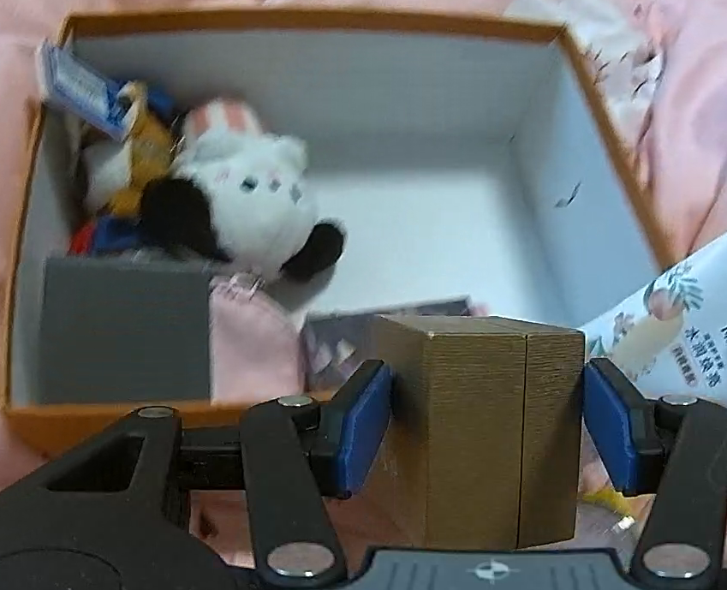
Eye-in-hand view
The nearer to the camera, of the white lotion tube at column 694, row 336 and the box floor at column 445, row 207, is the white lotion tube.
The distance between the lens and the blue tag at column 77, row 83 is 283 mm.
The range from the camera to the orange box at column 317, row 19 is 334 mm.
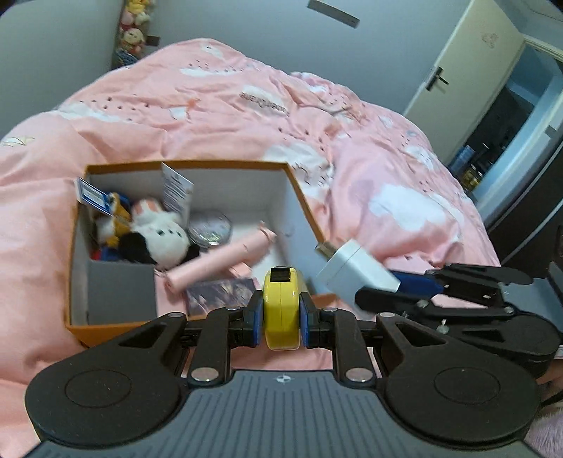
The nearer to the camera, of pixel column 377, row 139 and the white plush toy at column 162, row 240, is the white plush toy at column 162, row 240.
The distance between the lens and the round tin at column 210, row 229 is 407 mm.
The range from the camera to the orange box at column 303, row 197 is 361 mm.
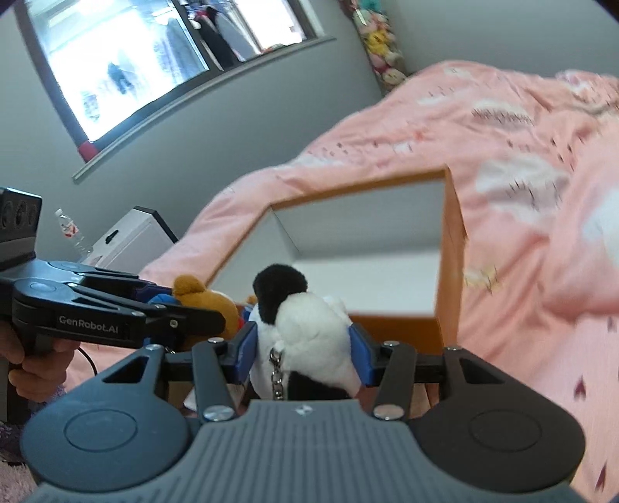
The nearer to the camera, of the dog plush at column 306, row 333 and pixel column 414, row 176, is the dog plush at column 306, row 333.
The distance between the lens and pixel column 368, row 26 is 1629 mm.
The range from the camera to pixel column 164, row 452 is 41 mm.
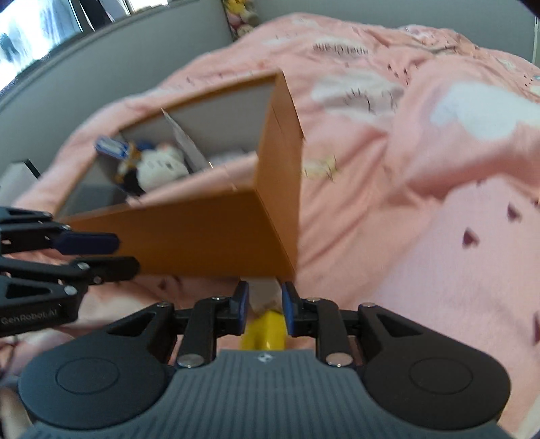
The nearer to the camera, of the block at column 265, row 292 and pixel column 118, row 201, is the block at column 265, row 292.
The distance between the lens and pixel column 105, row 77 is 1101 mm.
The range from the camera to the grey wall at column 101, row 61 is 1033 mm.
